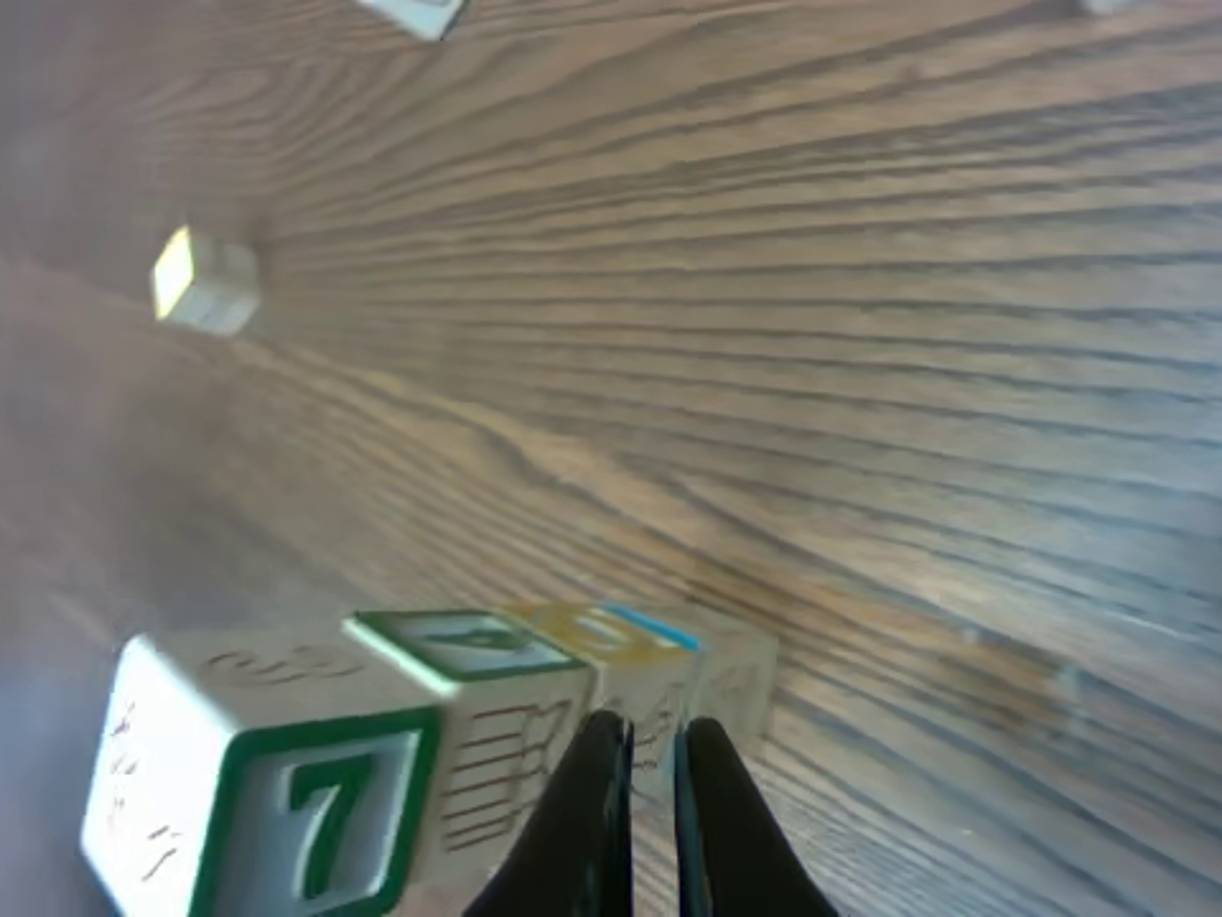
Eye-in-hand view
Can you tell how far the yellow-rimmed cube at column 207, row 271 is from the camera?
33.7 centimetres.
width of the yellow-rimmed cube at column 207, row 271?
4.5 centimetres.
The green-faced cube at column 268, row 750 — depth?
9.1 centimetres.
